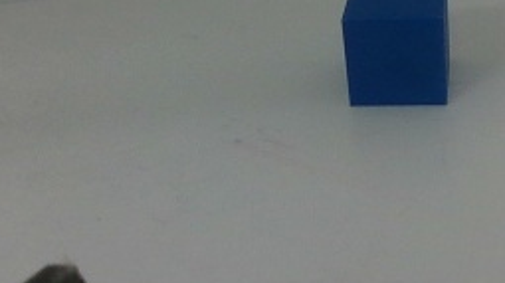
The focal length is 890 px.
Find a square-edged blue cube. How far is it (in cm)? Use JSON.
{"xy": [397, 40], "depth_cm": 43.1}
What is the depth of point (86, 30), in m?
0.584
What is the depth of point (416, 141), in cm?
42.5
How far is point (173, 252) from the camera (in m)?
0.373
